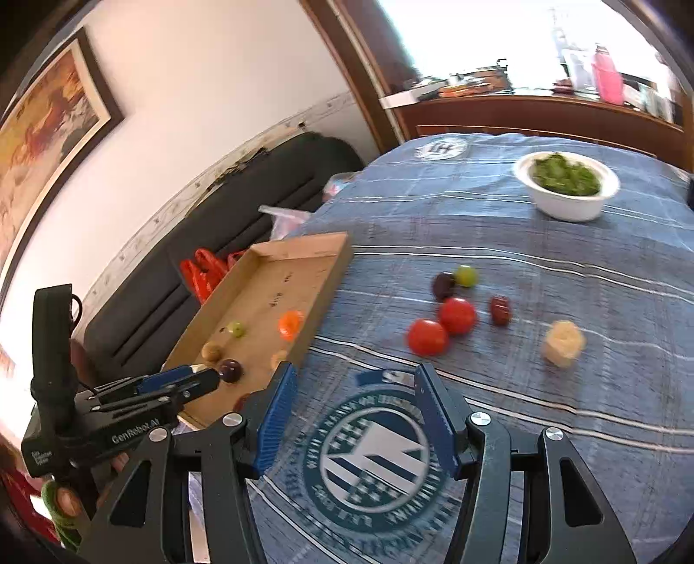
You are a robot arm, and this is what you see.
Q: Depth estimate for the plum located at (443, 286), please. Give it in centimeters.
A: About 24.8 cm from the camera.
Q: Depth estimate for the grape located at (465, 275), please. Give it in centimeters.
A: About 24.9 cm from the camera.
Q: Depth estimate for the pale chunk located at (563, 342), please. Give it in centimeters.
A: About 15.0 cm from the camera.
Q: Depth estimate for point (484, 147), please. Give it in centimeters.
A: About 46.7 cm from the camera.
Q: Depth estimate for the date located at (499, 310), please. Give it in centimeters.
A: About 20.6 cm from the camera.
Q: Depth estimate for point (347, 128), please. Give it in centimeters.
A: About 140.2 cm from the camera.
